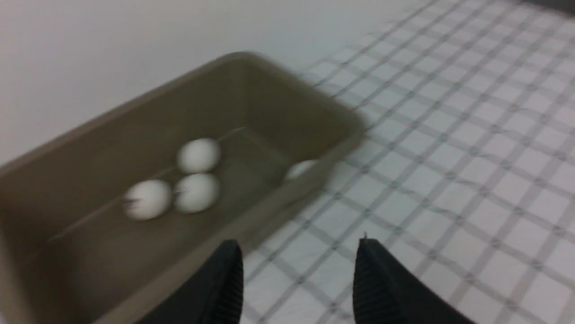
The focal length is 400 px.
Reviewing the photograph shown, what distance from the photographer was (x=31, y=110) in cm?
33.3

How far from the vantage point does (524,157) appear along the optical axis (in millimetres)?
443

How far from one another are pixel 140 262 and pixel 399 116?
35.1cm

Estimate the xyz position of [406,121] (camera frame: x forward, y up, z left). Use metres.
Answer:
(0.514, 0.058, -0.148)

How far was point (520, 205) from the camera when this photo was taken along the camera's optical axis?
15.80 inches

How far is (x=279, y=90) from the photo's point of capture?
441mm

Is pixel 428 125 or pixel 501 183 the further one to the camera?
pixel 428 125

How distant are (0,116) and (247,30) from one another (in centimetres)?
22.9

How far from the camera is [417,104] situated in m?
0.533

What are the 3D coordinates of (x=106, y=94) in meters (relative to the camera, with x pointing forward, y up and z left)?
(0.364, 0.065, 0.164)

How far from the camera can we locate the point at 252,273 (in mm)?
392

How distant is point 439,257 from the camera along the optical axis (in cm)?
37.6

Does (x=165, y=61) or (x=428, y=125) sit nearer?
(x=165, y=61)

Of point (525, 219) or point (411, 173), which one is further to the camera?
point (411, 173)

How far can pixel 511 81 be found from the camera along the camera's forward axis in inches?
21.02

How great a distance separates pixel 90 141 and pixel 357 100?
13.30 inches

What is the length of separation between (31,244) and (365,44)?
19.13 inches

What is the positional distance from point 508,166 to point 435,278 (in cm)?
16.3

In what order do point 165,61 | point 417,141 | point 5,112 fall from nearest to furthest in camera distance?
point 5,112
point 165,61
point 417,141

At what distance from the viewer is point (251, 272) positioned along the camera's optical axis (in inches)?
15.46

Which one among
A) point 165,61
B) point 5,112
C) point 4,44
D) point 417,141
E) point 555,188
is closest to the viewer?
point 4,44

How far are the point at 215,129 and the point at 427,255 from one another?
265mm

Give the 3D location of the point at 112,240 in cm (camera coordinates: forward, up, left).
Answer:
(43.4, -7.7, 18.8)
